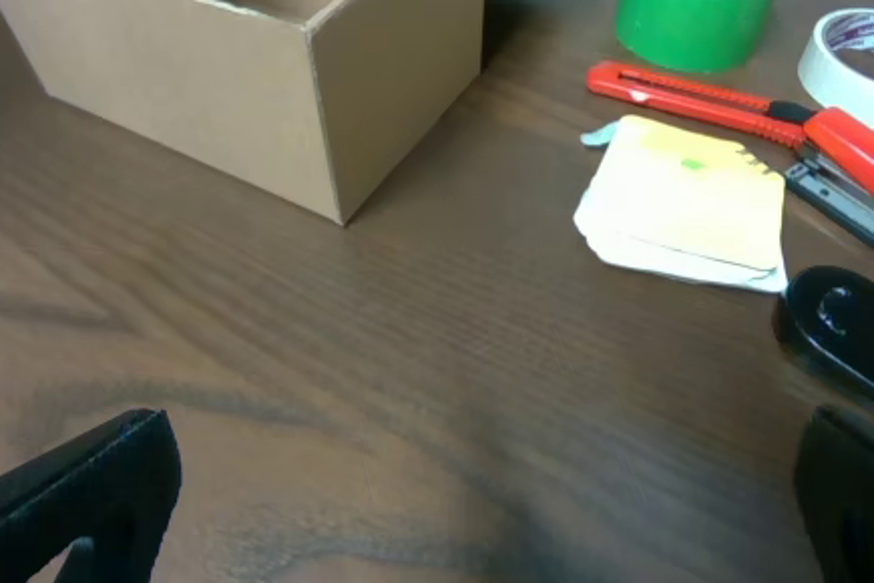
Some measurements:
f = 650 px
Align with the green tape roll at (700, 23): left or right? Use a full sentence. The green tape roll at (700, 23) is positioned to the gripper's right.
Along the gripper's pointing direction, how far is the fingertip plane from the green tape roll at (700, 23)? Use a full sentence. In the gripper's forward direction, the gap from the tips to the green tape roll at (700, 23) measures 11.7 in.
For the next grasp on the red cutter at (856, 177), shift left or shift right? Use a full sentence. Aligning the TCP with the red cutter at (856, 177) requires a shift to the right.
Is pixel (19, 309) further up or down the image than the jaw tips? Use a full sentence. Pixel (19, 309) is further up in the image.
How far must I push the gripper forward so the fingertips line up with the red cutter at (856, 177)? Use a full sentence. The along-axis distance from the fingertips to the red cutter at (856, 177) works out to 7.6 in.
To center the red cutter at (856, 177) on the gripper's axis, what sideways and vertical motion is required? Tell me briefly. You'd move 6.4 in right and 1.2 in down.
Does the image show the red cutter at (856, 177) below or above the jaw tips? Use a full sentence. In the image, the red cutter at (856, 177) is above the jaw tips.
